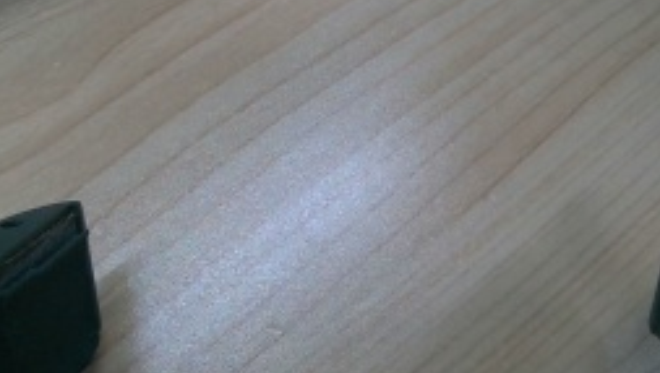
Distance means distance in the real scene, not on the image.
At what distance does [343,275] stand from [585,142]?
63 millimetres

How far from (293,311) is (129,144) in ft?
0.157

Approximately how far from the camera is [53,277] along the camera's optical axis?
0.246 feet

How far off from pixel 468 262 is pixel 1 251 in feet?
0.260

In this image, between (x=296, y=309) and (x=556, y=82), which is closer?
(x=296, y=309)

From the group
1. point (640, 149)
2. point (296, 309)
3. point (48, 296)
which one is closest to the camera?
point (48, 296)

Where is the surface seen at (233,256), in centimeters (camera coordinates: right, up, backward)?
(-1.8, -1.4, -10.7)

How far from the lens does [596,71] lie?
13.3 cm

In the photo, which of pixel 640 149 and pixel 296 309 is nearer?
pixel 296 309

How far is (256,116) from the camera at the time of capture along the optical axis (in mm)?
121

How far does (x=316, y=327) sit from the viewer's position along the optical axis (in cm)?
10.2

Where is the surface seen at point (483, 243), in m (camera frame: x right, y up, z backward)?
(0.031, -0.012, -0.112)

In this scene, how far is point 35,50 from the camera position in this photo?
0.124 metres

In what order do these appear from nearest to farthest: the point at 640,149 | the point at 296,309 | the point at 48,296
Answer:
the point at 48,296, the point at 296,309, the point at 640,149

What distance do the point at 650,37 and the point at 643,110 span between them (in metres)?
0.022

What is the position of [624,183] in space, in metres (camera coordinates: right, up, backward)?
(0.063, 0.000, -0.121)

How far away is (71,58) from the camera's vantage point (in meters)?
0.124

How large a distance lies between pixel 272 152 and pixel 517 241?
0.053 metres

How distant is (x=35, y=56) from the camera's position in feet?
0.405

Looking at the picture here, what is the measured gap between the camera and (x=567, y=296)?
4.28 inches

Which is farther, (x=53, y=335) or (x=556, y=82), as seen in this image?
(x=556, y=82)

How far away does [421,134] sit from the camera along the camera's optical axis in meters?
0.122

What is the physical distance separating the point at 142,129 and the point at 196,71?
0.018 meters
